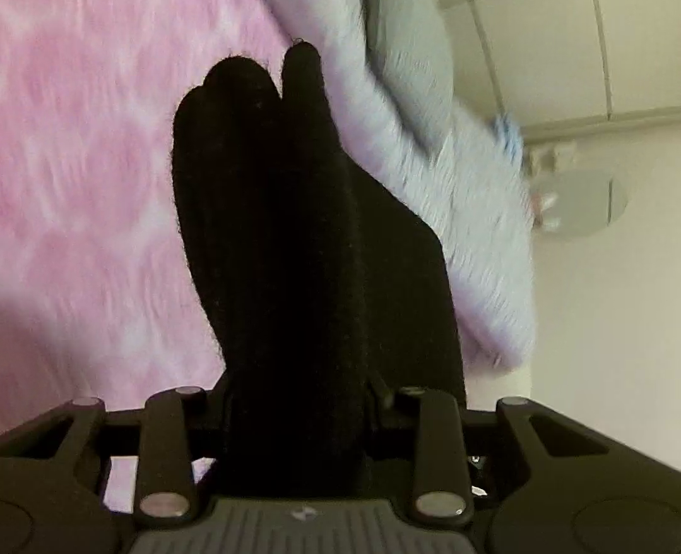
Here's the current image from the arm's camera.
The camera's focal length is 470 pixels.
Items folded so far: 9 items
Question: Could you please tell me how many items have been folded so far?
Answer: So far, 9 items have been folded.

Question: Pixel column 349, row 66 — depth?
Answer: 30.5 in

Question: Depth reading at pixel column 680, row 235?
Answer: 67.1 in

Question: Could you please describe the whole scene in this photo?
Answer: A dark gripper is in the foreground with a black, fuzzy fabric item between its jaws, above a pink and white patterned soft surface. Beside it lies fluffy grey-lilac bedding. A pale wall and a round object can be seen in the blurry background.

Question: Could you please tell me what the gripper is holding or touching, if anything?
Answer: The gripper appears to be holding a black, fuzzy fabric item.

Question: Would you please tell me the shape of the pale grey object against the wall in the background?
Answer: It looks round, like a disc.

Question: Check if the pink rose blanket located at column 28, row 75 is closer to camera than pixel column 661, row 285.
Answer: yes

